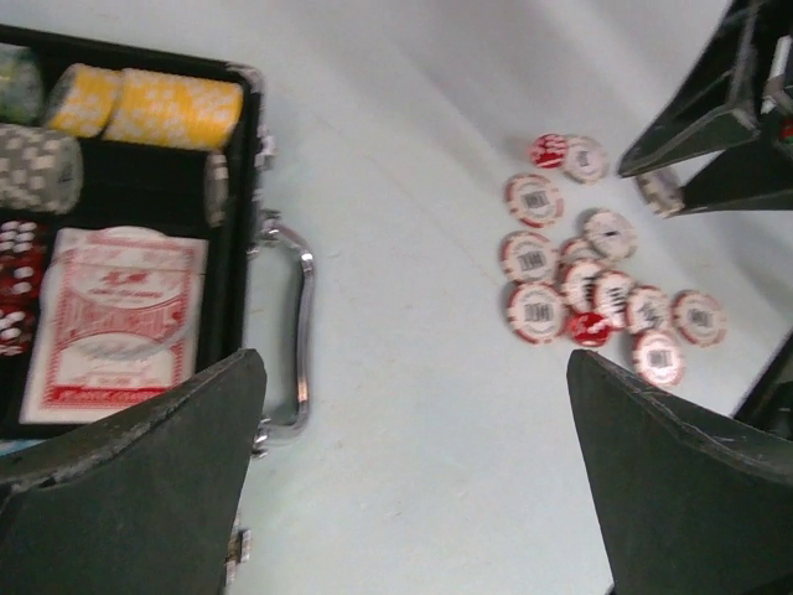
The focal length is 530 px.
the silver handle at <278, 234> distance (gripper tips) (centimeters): 16
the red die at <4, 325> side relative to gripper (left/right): left
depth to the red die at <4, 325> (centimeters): 23
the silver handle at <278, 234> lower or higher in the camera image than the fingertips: higher
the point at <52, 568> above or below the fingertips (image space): below
